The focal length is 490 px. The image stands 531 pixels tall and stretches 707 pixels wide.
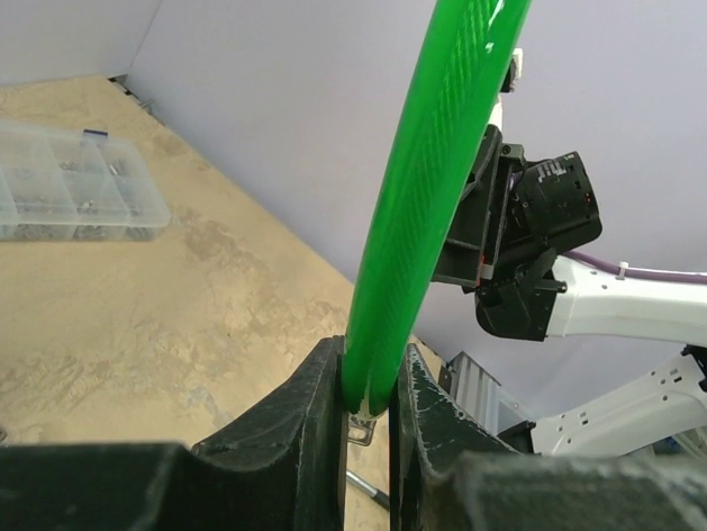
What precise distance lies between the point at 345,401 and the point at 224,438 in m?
0.039

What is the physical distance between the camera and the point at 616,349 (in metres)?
0.775

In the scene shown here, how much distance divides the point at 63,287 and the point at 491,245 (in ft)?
1.382

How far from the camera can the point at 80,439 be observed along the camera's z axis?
0.419 m

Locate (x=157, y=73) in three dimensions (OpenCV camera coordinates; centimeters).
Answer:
(-31.4, -31.0, 81.3)

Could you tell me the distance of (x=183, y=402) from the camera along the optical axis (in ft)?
1.623

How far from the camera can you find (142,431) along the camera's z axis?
45.1 centimetres

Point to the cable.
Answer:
[419,212]

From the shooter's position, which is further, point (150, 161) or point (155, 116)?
point (155, 116)

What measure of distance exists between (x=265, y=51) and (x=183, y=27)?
13.8 centimetres

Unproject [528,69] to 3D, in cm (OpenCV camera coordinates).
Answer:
(23.7, -26.5, 63.5)

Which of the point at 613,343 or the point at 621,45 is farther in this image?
the point at 613,343

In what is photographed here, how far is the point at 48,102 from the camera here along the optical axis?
65.7 centimetres

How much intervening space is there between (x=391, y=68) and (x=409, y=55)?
31 mm

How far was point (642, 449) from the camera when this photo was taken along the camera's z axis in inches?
19.21

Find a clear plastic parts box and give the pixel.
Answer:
(37,178)

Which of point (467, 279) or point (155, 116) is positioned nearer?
point (467, 279)

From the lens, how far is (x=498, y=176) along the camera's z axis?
0.308 metres

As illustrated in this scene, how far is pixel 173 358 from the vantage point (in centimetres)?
52.1
